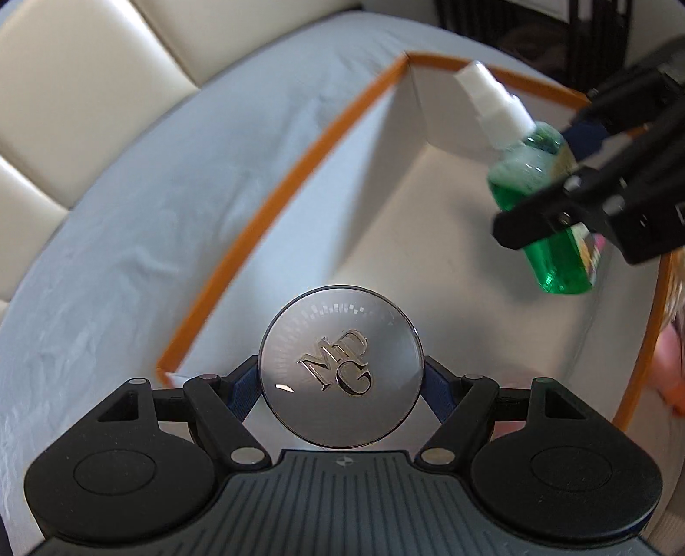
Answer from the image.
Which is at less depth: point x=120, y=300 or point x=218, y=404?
Point x=218, y=404
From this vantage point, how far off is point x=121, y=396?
7.4 cm
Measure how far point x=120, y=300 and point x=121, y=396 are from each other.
37.4 cm
